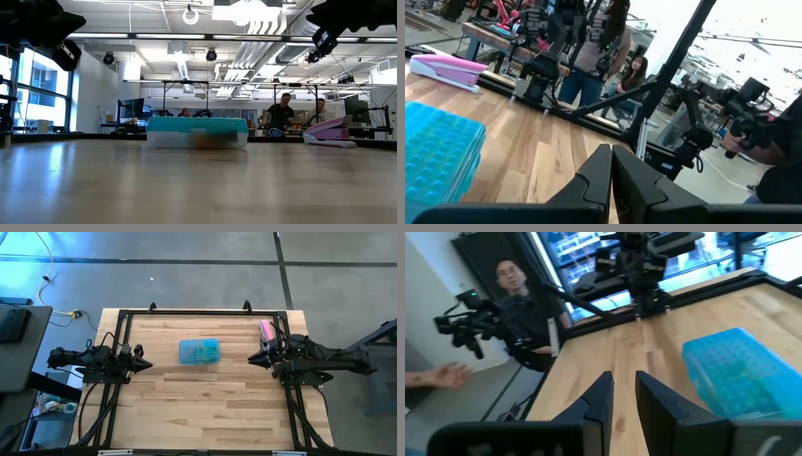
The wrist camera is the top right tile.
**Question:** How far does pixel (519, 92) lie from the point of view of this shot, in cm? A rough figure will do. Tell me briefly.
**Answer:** Pixel (519, 92) is at a depth of 73cm.

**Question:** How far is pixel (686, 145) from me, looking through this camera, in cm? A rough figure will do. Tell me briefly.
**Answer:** The estimated depth of pixel (686, 145) from the camera is 87cm.

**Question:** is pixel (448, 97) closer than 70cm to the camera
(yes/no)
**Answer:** Yes.

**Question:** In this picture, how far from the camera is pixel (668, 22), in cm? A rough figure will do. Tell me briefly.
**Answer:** Pixel (668, 22) appears at a camera distance of 437cm.

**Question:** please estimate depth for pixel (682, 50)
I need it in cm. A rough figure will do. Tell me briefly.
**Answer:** In camera coordinates, pixel (682, 50) has a depth of 74cm.

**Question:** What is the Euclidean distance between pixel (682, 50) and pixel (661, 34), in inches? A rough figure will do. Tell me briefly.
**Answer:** Pixel (682, 50) and pixel (661, 34) sit about 155in from each other.

